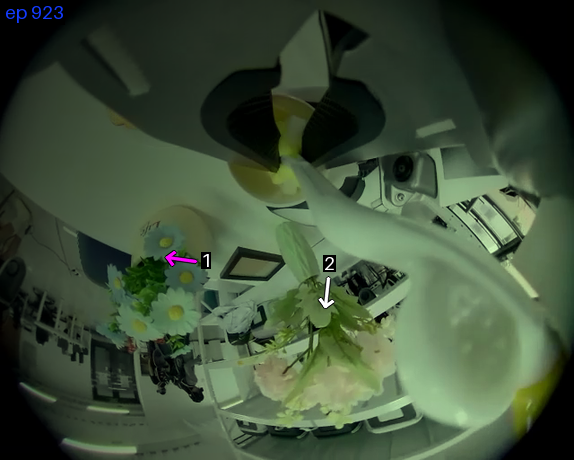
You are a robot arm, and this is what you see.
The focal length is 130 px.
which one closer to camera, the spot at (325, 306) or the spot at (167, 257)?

spot at (167, 257)

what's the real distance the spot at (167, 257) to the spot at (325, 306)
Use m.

0.147

